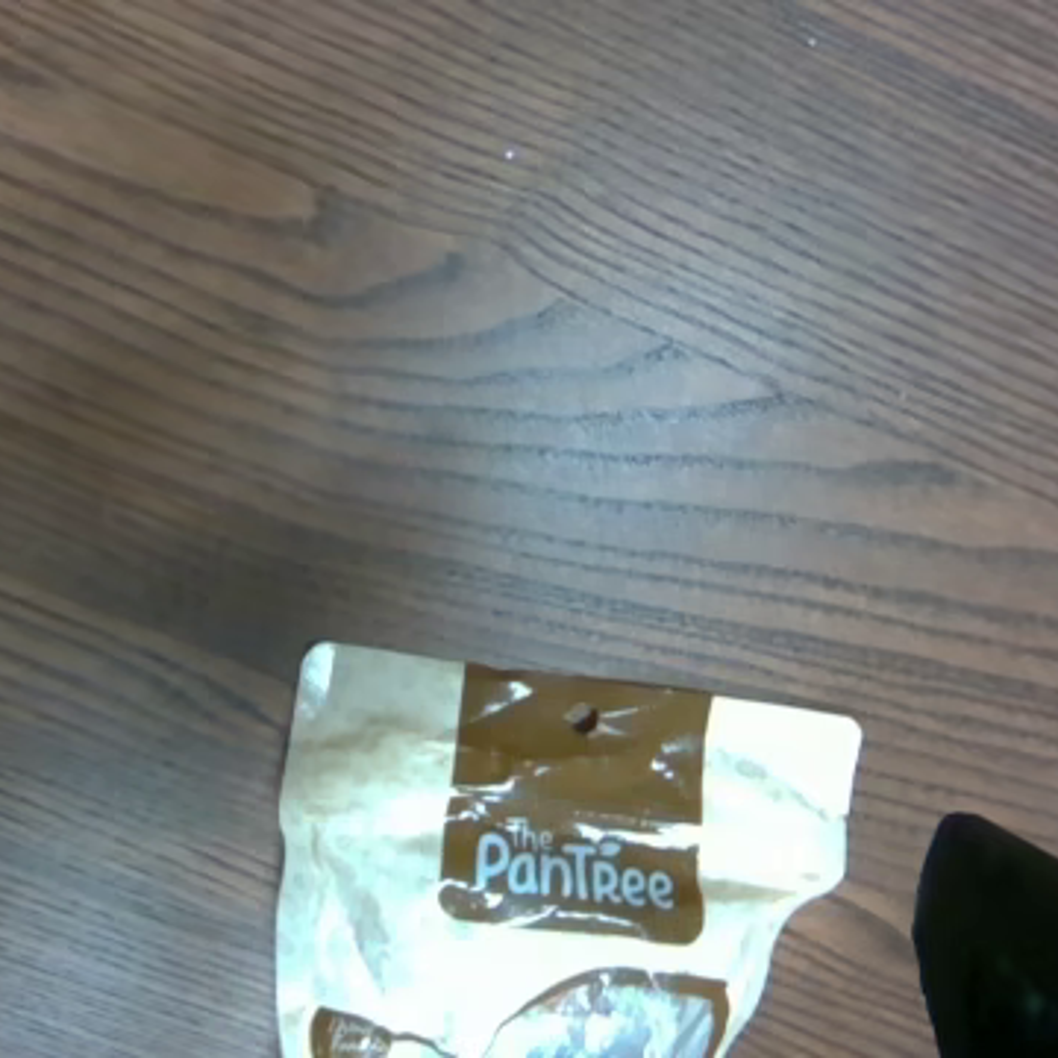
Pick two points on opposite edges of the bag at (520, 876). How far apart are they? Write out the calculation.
Actual size ≈ 14.8 cm
Edge pixels: (287, 847), (794, 910)
Size in pixels = √((794 - 287)² + (910 - 847)²) = 511 px
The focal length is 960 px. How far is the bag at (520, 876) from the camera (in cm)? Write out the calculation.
Distance from the camera = focal length · actual size / size in pixels = 960 · 14.8 / 511 = 27.8 cm
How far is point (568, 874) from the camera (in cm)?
27.1
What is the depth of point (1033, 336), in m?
0.25
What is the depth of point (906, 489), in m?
0.26
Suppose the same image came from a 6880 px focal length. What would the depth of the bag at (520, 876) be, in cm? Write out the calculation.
Distance from the camera = focal length · actual size / size in pixels = 6880 · 14.8 / 511 = 199.3 cm
